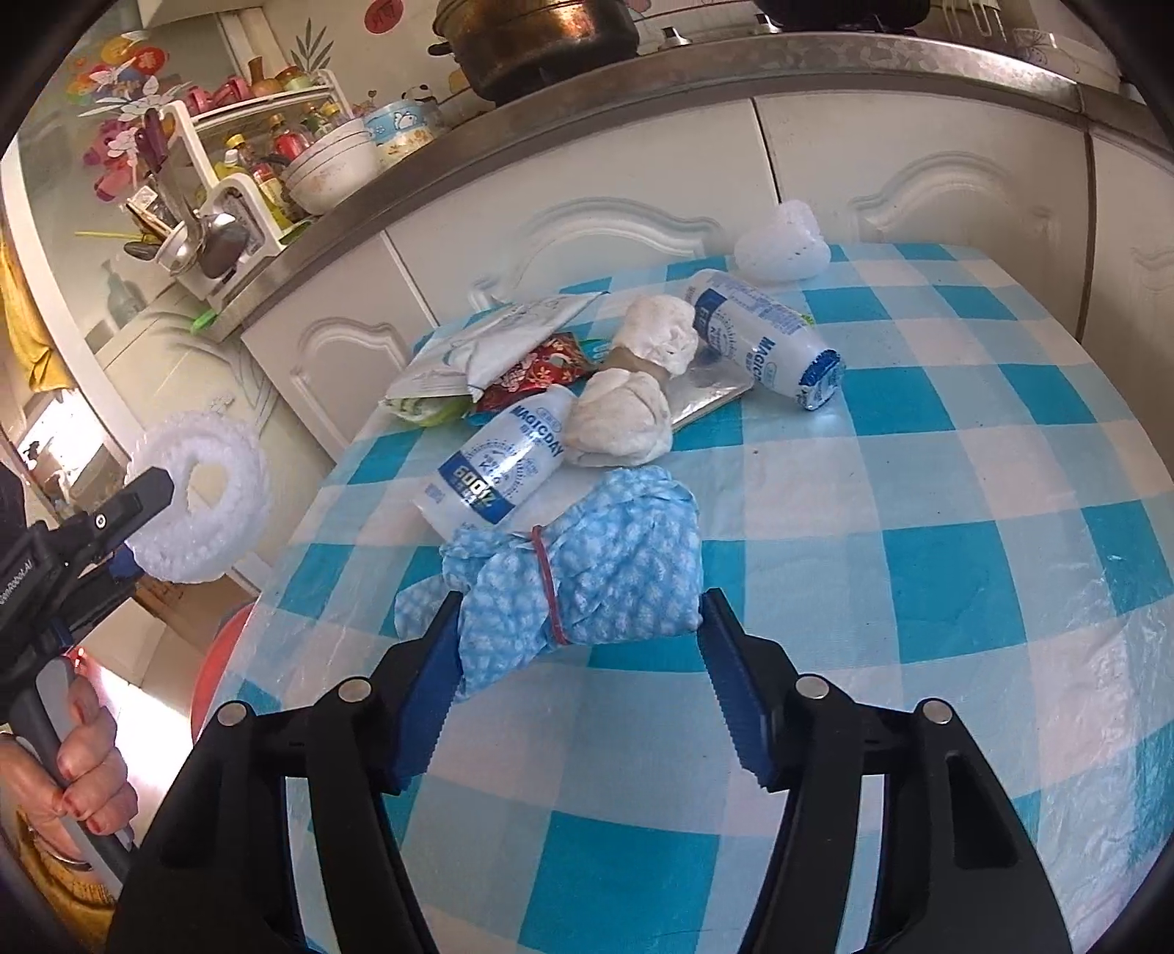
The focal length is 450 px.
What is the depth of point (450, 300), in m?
0.485
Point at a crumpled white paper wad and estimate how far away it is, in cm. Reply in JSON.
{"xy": [631, 411], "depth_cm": 19.4}
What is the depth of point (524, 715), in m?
0.152
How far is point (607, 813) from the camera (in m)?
0.118
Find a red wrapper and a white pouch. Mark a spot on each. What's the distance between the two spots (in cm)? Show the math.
Red wrapper: at (536, 370), depth ≈ 26.7 cm
White pouch: at (506, 341), depth ≈ 25.2 cm
Gap in the image plane ≈ 2.2 cm
Depth gap = 26.7 - 25.2 = 1.5 cm
Straight-line distance = √(gap in the image plane² + depth gap²) = √(2.2² + 1.5²) = 2.7 cm
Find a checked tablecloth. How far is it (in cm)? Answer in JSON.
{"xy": [917, 470], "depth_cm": 16.2}
